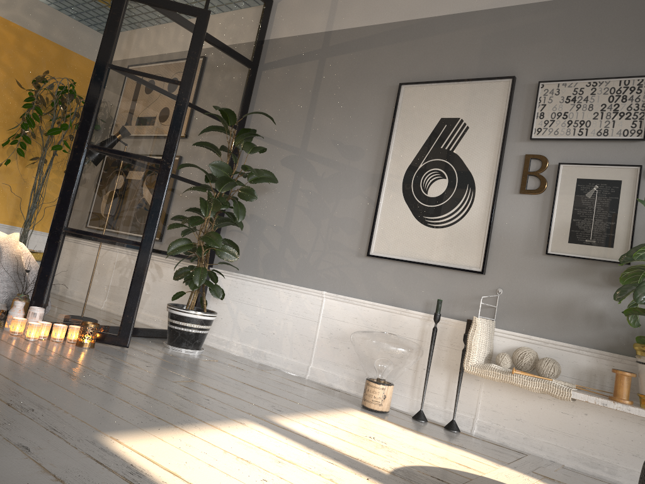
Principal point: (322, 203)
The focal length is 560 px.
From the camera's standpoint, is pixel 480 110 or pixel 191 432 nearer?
pixel 191 432

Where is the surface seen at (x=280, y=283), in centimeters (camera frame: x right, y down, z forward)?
(-31, 59, 412)

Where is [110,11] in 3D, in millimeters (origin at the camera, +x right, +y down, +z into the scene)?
(-1418, -1285, 3728)

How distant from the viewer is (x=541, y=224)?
10.4 feet

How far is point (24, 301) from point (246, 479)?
97.8 inches

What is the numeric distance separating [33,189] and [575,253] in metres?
5.04

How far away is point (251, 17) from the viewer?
4757mm

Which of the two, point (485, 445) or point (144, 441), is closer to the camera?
point (144, 441)

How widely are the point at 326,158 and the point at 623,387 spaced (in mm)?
2424

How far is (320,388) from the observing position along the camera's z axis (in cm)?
354

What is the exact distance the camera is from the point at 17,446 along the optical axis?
1643mm

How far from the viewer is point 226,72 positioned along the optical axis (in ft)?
15.0

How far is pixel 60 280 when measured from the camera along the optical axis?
11.5 feet

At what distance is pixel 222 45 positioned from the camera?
4.50m

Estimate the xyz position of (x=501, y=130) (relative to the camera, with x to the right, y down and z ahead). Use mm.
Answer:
(1092, -447, 3408)

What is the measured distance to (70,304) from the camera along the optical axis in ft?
11.5

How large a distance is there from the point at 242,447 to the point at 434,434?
125cm

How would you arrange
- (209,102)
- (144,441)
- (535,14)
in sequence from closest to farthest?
(144,441) → (535,14) → (209,102)

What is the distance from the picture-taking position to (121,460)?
1.69 meters

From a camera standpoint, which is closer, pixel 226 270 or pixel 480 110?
pixel 480 110

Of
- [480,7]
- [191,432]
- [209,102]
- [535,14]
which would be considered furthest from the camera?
[209,102]

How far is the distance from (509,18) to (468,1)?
1.14 feet

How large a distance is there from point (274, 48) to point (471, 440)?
3.40 m
